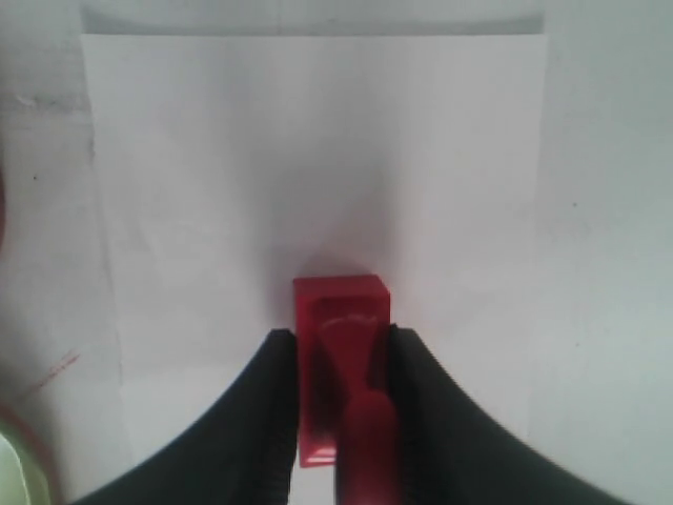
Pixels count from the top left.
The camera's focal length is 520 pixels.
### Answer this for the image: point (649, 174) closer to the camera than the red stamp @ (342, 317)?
No

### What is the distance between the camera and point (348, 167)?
Estimated at 12.1cm.

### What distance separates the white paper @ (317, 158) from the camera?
12.0cm.

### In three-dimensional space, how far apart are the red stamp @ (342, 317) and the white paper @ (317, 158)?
About 3.7cm, straight-line.

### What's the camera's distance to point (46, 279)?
Estimated at 11.7cm.

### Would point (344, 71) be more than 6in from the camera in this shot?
No

